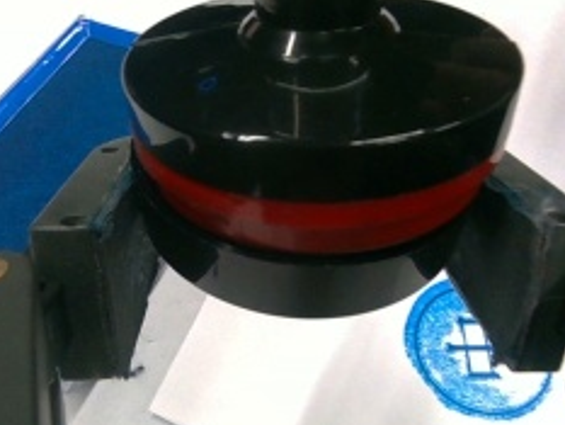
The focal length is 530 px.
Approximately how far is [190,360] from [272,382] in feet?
0.086

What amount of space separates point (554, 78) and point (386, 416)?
157mm

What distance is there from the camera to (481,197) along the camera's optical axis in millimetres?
85

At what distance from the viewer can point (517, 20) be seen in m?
0.241

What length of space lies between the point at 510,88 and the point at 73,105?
176mm

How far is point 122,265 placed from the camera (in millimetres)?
77

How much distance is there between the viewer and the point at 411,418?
0.149 meters

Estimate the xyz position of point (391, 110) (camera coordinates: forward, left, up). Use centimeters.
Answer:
(6.4, -1.3, 1.2)

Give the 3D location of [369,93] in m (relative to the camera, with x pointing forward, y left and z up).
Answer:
(0.066, -0.011, 0.015)

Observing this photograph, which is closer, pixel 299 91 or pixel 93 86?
pixel 299 91

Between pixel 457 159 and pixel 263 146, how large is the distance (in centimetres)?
2.4

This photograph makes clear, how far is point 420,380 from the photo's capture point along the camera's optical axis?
15.5cm

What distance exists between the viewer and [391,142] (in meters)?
0.060

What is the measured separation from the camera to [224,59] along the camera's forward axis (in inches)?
2.93

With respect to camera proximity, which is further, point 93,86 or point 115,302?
point 93,86

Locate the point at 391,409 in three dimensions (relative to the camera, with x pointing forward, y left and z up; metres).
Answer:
(0.151, -0.031, -0.056)

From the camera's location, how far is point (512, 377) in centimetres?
15.4

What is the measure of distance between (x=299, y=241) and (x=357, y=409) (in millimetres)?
101

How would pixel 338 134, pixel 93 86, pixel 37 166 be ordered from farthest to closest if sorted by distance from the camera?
1. pixel 93 86
2. pixel 37 166
3. pixel 338 134

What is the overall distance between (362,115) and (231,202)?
19mm

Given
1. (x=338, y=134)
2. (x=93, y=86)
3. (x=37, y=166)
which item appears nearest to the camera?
(x=338, y=134)

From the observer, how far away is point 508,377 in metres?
0.154

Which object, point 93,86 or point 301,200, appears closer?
point 301,200
